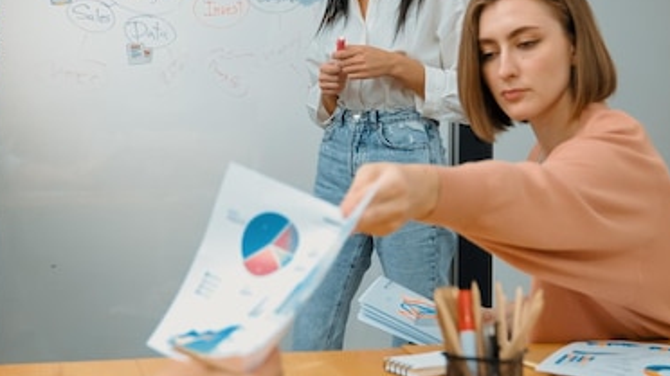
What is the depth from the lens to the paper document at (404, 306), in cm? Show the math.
Edge pixels: (358, 299), (442, 338)
Real size parallel to the image plane: about 13.6 cm
Size in pixels = sqrt((442 - 358)^2 + (338 - 299)^2) = 93 px
Focal length: about 1080 px
Distance = focal length * real size / size in pixels = 1080 * 13.6 / 93 = 157.9 cm
